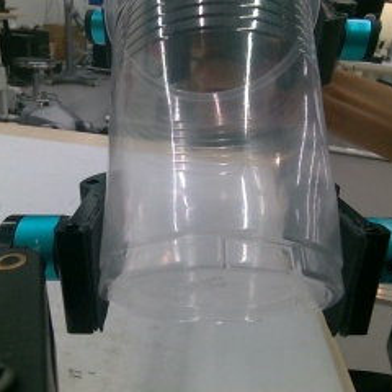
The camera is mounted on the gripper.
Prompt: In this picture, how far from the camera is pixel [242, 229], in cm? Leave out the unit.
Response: 7.4

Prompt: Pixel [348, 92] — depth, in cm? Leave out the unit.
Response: 34.5

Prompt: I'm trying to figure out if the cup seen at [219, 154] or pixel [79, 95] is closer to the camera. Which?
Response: cup seen at [219, 154]

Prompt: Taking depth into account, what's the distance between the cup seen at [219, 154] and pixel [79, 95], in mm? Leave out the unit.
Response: 3625

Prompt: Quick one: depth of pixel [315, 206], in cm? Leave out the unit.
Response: 7.9

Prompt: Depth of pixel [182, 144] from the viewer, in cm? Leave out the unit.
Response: 7.9

